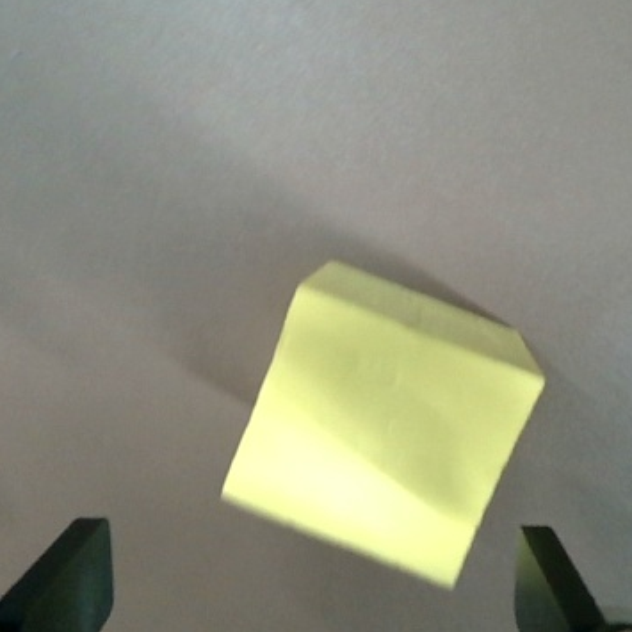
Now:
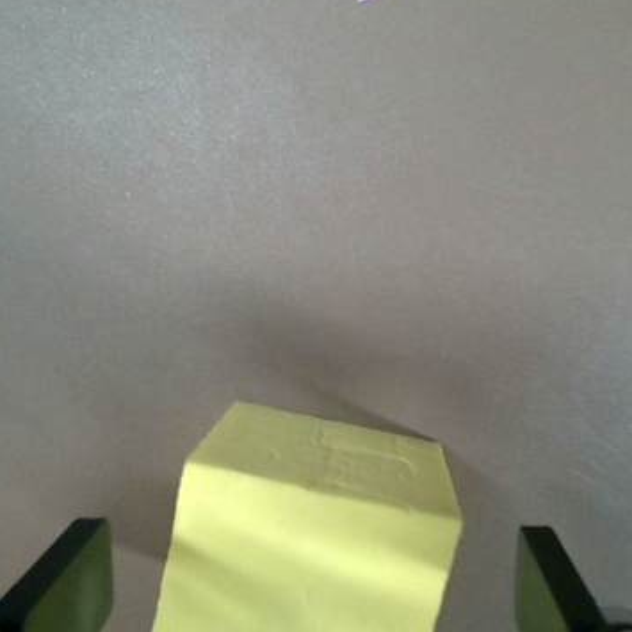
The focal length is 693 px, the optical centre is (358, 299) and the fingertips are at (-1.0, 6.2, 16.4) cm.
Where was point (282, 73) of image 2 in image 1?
out of view
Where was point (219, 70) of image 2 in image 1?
out of view
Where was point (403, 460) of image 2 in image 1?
[485, 332]
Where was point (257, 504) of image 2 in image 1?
[358, 334]
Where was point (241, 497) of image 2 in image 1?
[345, 324]
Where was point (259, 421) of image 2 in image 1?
[355, 276]
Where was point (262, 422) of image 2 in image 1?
[358, 278]
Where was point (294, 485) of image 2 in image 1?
[395, 322]
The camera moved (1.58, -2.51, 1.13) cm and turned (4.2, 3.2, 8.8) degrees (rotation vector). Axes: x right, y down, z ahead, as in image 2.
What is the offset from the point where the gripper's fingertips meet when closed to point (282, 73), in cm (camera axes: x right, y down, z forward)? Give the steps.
Same point in image 1: out of view, so can't triangulate
Depth ≈ 20.3 cm
Right of the camera = (x − centre x) × depth ÷ focal length = (282 − 358) × 20.3 ÷ 693 = -2.2 cm
Down from the camera = (y − centre y) × depth ÷ focal length = (73 − 299) × 20.3 ÷ 693 = -6.6 cm
From the fingertips = (right, down, depth) − fingertips = (-2.2, -6.6, 20.3) − (-1.0, 6.2, 16.4) = (-1.2, -12.8, 3.9) cm
Is that point where the fingertips would close? no
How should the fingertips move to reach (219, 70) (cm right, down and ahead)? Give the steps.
Same point in image 1: out of view, so can't triangulate
Depth ≈ 20.3 cm
Right of the camera = (x − centre x) × depth ÷ focal length = (219 − 358) × 20.3 ÷ 693 = -4.1 cm
Down from the camera = (y − centre y) × depth ÷ focal length = (70 − 299) × 20.3 ÷ 693 = -6.7 cm
From the fingertips = (right, down, depth) − fingertips = (-4.1, -6.7, 20.3) − (-1.0, 6.2, 16.4) = (-3.1, -12.9, 3.9) cm
Is that point where the fingertips would close? no
